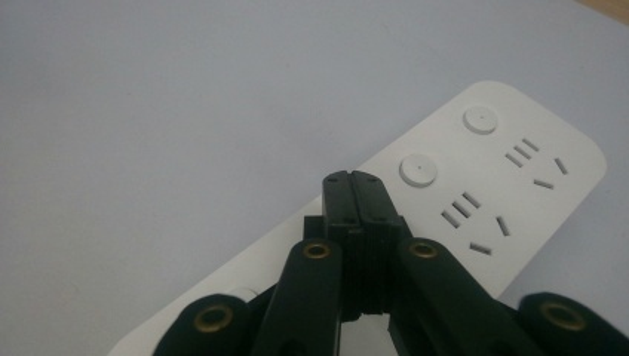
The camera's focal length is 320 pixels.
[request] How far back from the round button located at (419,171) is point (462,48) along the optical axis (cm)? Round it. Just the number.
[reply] 9
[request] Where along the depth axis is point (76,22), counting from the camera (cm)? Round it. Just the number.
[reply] 22
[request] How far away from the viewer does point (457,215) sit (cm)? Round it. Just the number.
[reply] 12
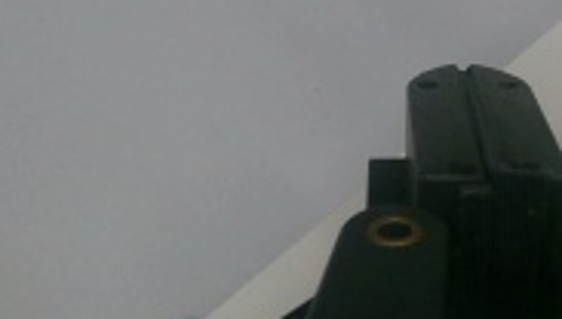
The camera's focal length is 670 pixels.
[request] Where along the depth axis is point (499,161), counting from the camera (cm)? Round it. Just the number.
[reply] 7
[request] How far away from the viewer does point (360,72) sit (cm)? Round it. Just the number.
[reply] 17
